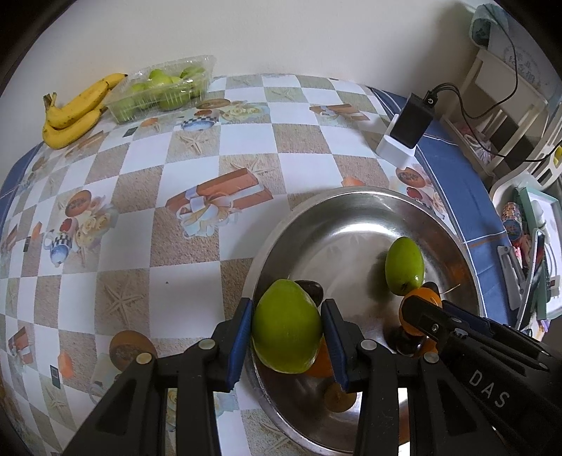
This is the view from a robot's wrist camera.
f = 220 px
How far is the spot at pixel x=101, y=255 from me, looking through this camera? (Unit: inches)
6.3 inches from the camera.
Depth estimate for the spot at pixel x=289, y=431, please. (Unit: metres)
The camera is 0.100 metres from the spot at pixel x=289, y=431.
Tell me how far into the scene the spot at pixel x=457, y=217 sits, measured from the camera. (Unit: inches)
9.3 inches from the camera.
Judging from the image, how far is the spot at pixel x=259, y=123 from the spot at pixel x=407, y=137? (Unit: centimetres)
Estimated: 19.7 centimetres.
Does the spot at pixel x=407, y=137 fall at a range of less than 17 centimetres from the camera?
Nope
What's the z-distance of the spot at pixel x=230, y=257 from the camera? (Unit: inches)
I'd estimate 7.0 inches.
